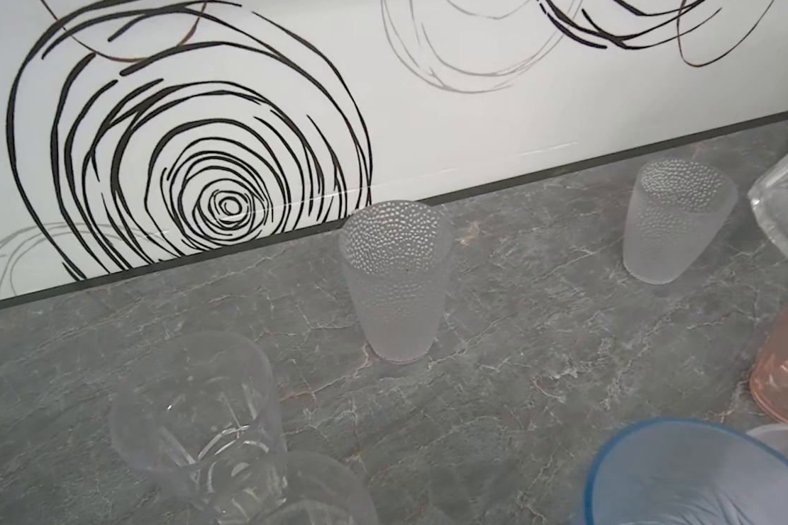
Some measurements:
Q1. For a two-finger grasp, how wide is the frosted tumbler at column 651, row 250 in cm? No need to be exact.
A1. 7 cm

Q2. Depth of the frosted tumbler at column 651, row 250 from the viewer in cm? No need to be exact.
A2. 39 cm

